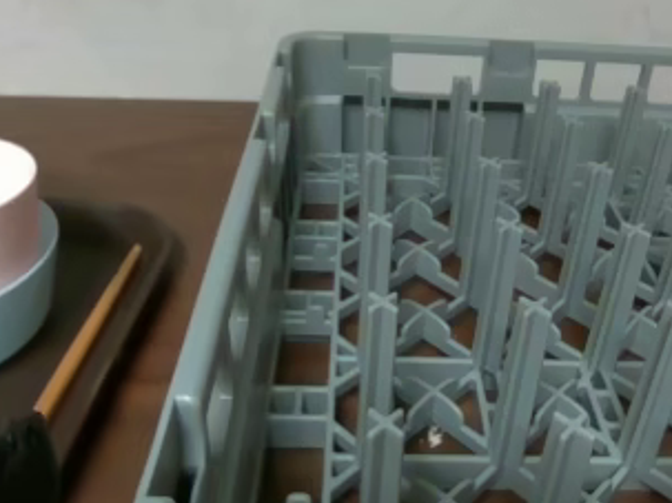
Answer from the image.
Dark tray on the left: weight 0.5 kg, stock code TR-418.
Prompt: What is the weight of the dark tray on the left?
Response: The dark tray on the left weighs 0.5 kg.

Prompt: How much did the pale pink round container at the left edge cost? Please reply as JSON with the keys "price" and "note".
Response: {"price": null, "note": "The price can't be told from the photo."}

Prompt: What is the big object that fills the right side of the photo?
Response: A grey plastic rack with upright pegs

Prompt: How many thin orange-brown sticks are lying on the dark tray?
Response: There is one stick on the dark tray.

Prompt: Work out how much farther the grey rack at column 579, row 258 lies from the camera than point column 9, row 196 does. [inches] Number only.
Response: 2.0

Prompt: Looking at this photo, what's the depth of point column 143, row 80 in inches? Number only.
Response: 23.7

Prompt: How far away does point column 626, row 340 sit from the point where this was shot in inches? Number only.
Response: 13.6

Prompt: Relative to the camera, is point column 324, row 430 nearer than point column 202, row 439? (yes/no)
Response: no

